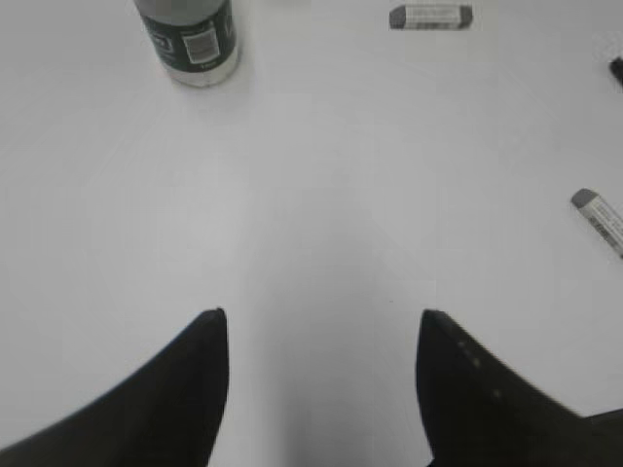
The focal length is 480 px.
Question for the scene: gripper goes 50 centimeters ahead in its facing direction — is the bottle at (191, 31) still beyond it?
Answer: no
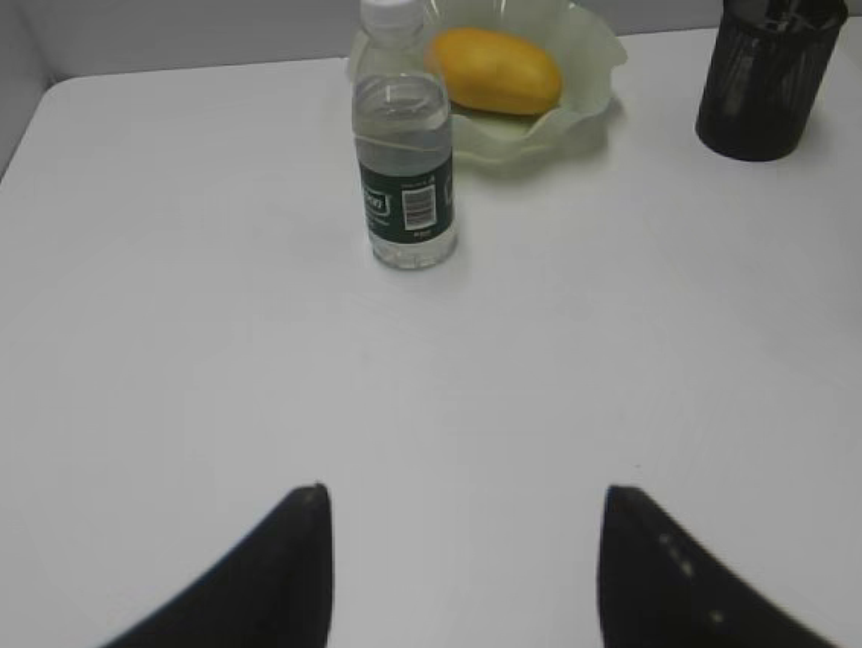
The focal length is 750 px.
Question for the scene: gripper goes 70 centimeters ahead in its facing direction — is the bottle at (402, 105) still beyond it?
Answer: no
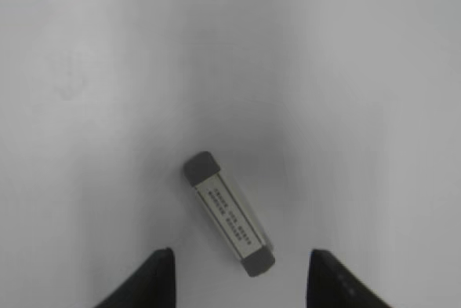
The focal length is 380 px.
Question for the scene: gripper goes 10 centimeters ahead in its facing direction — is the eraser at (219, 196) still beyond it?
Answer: no
